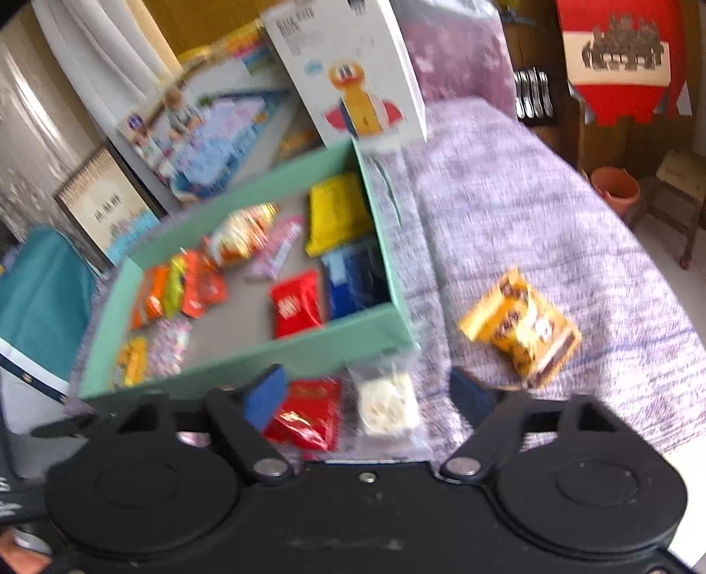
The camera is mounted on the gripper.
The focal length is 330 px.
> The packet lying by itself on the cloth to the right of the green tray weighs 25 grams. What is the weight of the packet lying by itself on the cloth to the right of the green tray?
It weighs 25 grams.
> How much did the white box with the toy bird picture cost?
The photo can't show what the box cost.
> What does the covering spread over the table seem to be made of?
Woven fabric
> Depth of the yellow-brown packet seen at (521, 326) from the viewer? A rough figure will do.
7 inches
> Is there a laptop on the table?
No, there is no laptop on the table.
